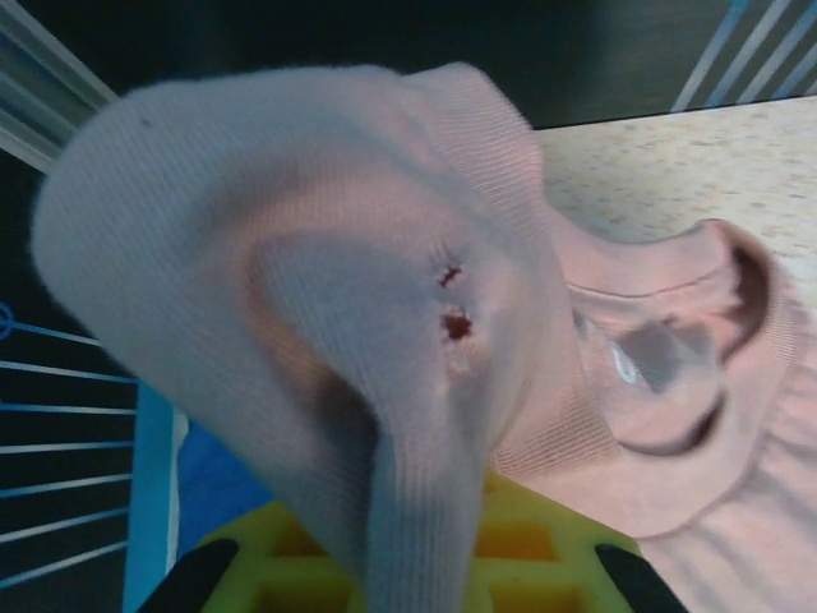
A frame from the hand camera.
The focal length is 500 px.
| fingertip approach offset of the collar at (664, 441) (centimetres) | 10.7 |
| L/R offset from the fingertips to the collar at (664, 441) (centimetres; use signs: + is left) | -11.3 |
